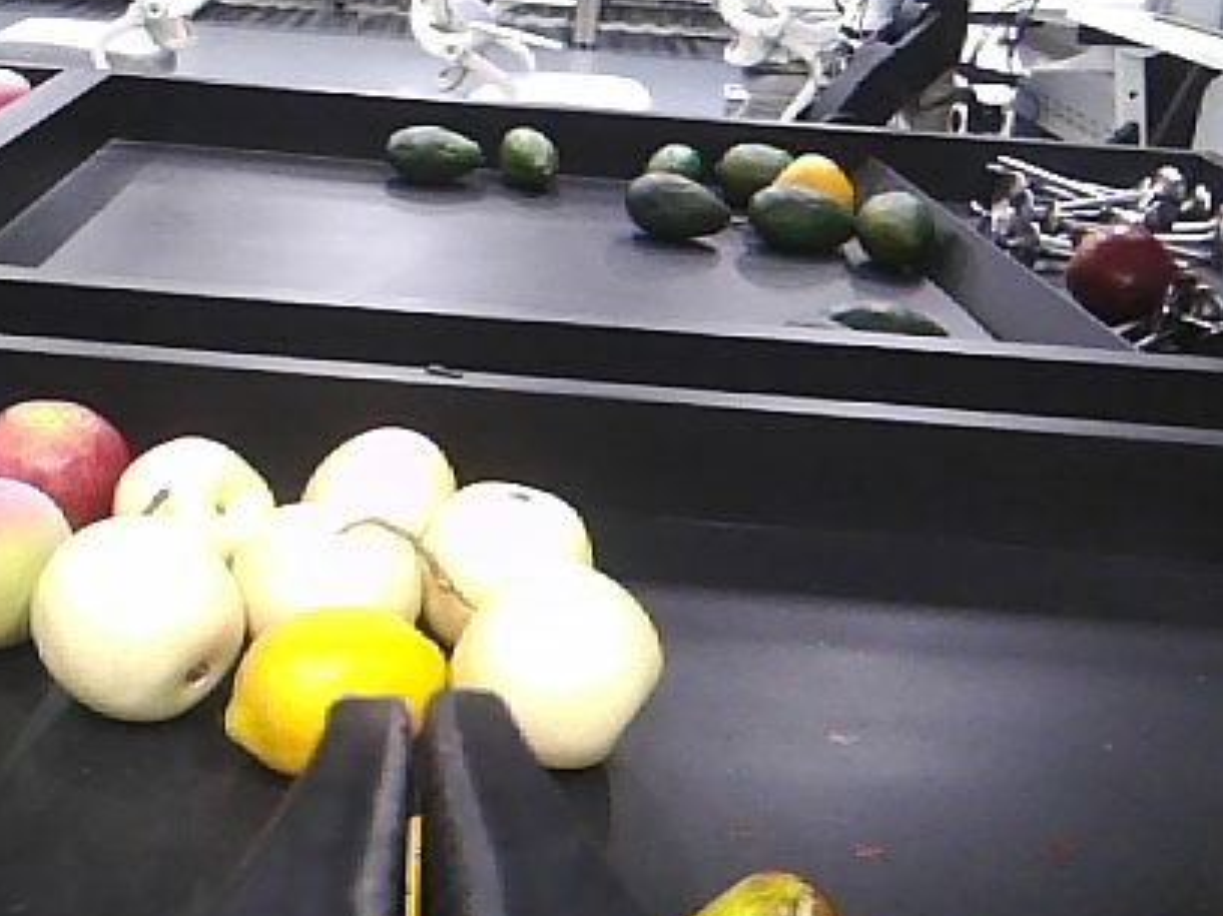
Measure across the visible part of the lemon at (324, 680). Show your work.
Physical size ≈ 8.6 cm
Edge pixels: (225, 725), (425, 636)
Apparent size = sqrt((425 - 225)^2 + (725 - 636)^2) = 219 px
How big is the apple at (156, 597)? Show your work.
Physical size ≈ 8.1 cm
Edge pixels: (65, 690), (209, 545)
Apparent size = sqrt((209 - 65)^2 + (690 - 545)^2) = 204 px
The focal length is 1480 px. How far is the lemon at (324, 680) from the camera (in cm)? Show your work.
Depth = focal length * physical size / apparent size = 1480 * 8.6 / 219 = 58.1 cm
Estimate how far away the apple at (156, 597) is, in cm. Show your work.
Depth = focal length * physical size / apparent size = 1480 * 8.1 / 204 = 58.8 cm
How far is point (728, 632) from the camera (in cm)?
71.9
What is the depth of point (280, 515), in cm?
66.6
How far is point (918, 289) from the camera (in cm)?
127.3
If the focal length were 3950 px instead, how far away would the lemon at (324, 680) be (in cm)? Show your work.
Depth = focal length * physical size / apparent size = 3950 * 8.6 / 219 = 155.1 cm
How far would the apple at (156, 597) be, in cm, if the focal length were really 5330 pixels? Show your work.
Depth = focal length * physical size / apparent size = 5330 * 8.1 / 204 = 211.6 cm
